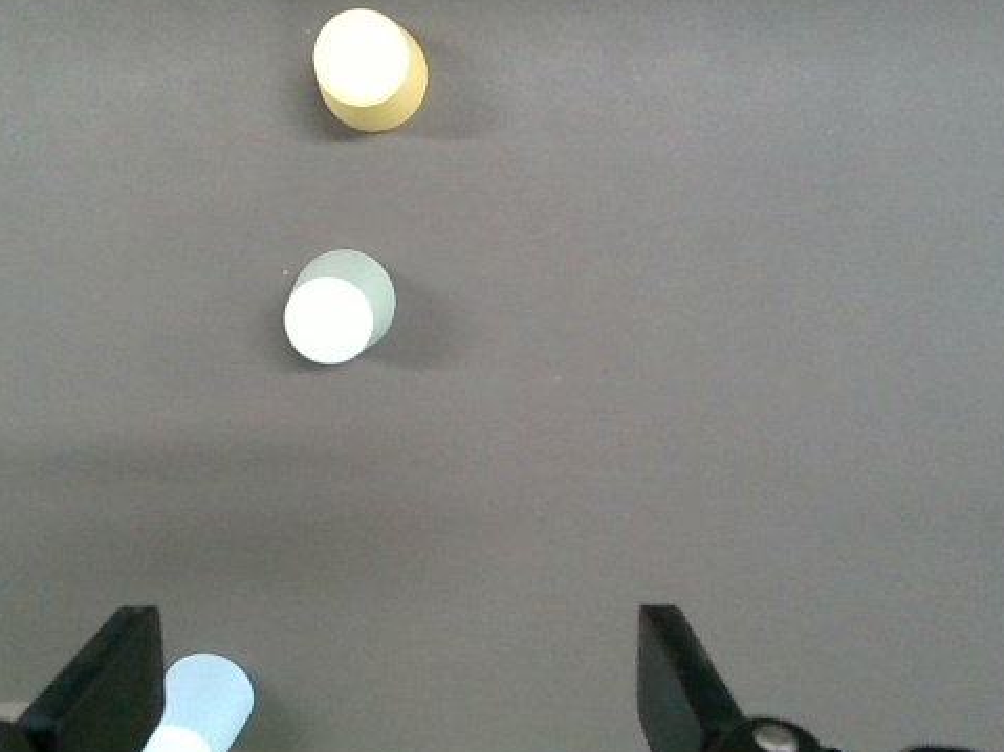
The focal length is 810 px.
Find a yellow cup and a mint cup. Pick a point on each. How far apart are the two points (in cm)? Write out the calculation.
Yellow cup: pixel (369, 70), depth ≈ 48.2 cm
Mint cup: pixel (336, 306), depth ≈ 50.0 cm
Difference across the image ≈ 14.2 cm
Depth difference = 50.0 - 48.2 = 1.8 cm
Straight-line distance = √(difference across the image² + depth difference²) = √(14.2² + 1.8²) = 14.3 cm
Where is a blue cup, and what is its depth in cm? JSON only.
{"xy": [191, 727], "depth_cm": 58.2}
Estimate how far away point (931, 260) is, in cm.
58.4
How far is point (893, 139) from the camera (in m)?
0.57
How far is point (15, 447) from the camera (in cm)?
62.2
